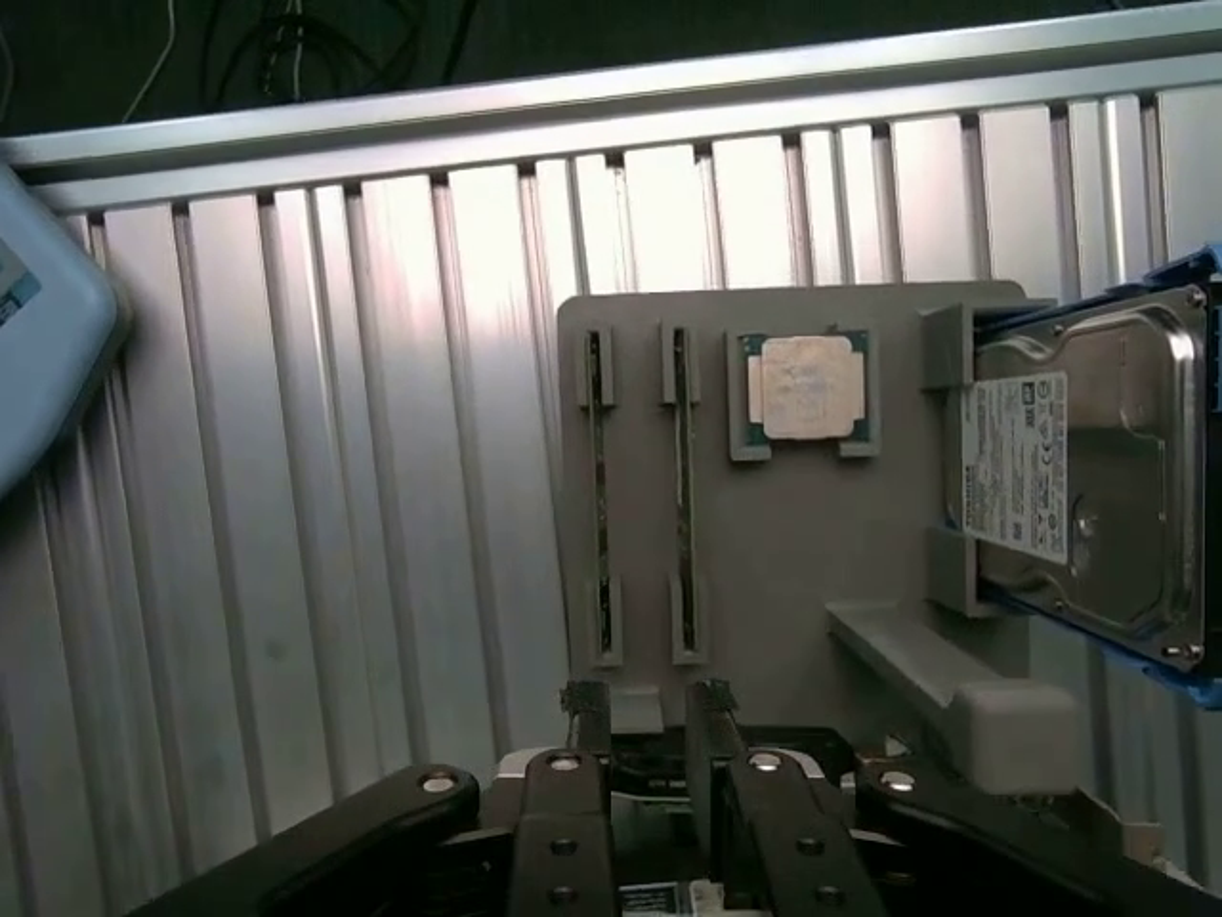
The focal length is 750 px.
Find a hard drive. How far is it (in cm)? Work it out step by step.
Pixel: (1089, 409)
Edge pixels: (1083, 304), (1087, 632)
Size in pixels = sqrt((1087 - 1083)^2 + (632 - 304)^2) = 328 px
Real size ≈ 10.2 cm
Distance from the camera = focal length * real size / size in pixels = 750 * 10.2 / 328 = 23.3 cm
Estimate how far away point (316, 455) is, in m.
0.341
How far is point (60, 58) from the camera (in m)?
1.151
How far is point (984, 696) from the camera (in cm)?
20.2
